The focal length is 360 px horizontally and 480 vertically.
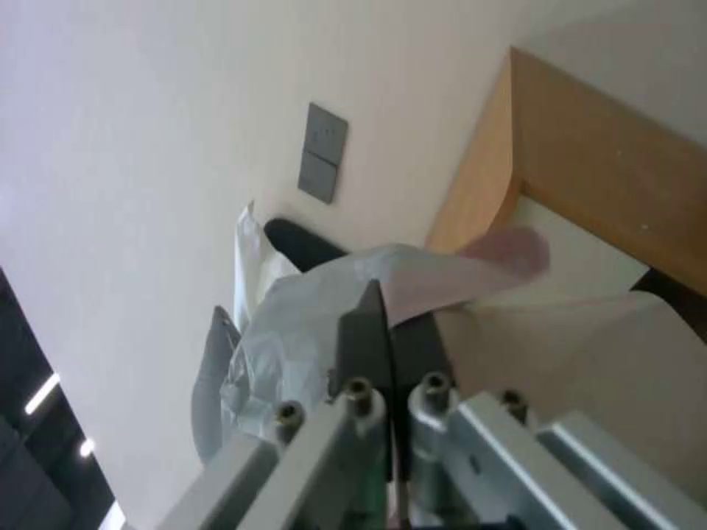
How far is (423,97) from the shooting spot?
0.700 metres

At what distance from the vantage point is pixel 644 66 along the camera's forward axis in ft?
1.863

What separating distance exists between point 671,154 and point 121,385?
7.239 ft

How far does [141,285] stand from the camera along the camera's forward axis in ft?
4.417

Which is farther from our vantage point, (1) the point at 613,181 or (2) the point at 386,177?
(2) the point at 386,177

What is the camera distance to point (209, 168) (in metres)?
0.956

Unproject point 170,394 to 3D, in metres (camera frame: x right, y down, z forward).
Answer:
(-0.878, 0.460, 1.706)

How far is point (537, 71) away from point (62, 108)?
1.216 m

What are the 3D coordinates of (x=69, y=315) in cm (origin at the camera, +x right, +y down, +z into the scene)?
(-134.5, 17.4, 167.7)

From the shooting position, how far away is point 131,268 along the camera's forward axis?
4.302 ft

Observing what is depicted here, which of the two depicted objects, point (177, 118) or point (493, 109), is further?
point (177, 118)

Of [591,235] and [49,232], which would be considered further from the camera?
[49,232]

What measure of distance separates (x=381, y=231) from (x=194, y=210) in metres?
0.563

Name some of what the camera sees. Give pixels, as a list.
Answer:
- bag [295,338]

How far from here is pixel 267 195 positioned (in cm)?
94.4

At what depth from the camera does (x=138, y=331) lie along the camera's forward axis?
154.3 centimetres

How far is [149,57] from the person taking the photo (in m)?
0.850

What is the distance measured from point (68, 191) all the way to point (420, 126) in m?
1.187
